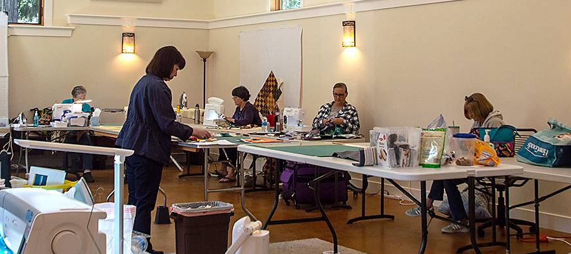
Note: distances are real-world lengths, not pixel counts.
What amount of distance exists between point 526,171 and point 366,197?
316 cm

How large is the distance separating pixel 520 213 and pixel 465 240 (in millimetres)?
1167

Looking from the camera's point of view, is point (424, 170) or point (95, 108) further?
point (95, 108)

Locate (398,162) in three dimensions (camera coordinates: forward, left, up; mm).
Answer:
(3348, -541, -171)

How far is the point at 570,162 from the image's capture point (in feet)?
15.8

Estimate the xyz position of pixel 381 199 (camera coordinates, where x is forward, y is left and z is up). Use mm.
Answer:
(6796, -933, -708)

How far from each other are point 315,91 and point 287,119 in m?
1.48

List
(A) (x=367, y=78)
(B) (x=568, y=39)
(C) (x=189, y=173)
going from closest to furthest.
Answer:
(B) (x=568, y=39) < (A) (x=367, y=78) < (C) (x=189, y=173)

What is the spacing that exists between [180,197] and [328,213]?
1.69 metres

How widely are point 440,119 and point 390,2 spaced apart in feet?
6.74

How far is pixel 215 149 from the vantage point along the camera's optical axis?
351 inches

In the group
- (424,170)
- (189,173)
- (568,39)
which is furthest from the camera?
(189,173)

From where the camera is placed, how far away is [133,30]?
33.8ft

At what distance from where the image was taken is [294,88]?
353 inches

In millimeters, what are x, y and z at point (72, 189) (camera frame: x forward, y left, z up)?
(2241, 688, -201)

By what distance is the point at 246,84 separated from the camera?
994 centimetres

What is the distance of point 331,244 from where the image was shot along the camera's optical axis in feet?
17.7

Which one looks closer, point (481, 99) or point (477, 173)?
point (477, 173)

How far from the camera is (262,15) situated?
951cm

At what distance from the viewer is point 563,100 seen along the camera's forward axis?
5.98 meters

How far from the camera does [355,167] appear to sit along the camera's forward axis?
3425 mm

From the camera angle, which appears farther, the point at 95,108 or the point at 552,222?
the point at 95,108

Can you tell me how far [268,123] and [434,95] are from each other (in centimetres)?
239
